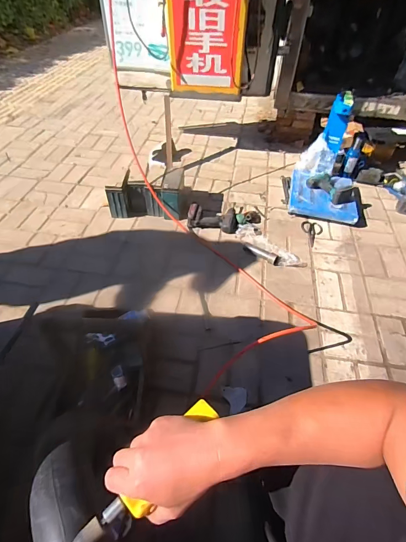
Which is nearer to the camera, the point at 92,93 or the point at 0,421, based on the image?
the point at 0,421

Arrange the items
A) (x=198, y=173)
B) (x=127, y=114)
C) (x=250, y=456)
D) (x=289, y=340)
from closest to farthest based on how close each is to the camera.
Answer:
(x=250, y=456) < (x=289, y=340) < (x=198, y=173) < (x=127, y=114)

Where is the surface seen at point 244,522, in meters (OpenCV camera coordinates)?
(0.098, 0.594, 0.737)

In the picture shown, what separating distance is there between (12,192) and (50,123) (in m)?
0.820

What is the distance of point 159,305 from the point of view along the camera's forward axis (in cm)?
109.2

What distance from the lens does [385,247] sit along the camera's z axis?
4.474ft

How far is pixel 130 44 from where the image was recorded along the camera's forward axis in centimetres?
158.3

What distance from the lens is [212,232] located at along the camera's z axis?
1377mm

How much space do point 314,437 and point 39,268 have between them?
1141mm

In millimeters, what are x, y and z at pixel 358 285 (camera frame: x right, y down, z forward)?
(607, 57, 1216)

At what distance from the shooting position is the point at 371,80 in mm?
1857

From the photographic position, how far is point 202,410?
39.9cm

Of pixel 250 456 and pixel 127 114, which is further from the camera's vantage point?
pixel 127 114

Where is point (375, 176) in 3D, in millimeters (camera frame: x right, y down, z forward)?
(896, -490, 1617)

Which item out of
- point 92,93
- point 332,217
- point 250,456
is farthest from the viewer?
point 92,93

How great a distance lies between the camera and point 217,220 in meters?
1.391

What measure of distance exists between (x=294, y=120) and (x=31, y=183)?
4.964 feet

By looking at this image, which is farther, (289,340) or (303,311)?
(303,311)

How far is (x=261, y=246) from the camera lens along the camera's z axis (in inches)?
52.59

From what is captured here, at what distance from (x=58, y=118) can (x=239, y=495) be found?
2368 millimetres

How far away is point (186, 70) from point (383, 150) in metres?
1.177

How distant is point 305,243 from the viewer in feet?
4.435

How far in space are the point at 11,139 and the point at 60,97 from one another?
2.195 feet
